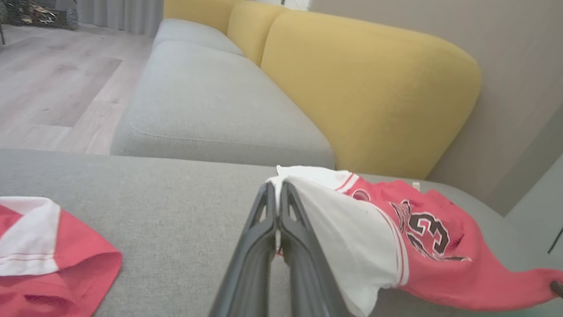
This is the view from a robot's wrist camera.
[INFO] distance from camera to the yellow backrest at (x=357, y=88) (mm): 717
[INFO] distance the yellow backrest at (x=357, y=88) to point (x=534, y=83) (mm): 433
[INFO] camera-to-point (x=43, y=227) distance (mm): 191
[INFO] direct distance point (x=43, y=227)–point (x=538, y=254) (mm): 746
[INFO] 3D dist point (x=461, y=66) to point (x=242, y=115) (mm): 559
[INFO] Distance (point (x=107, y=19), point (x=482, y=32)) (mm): 3588
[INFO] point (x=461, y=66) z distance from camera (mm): 608
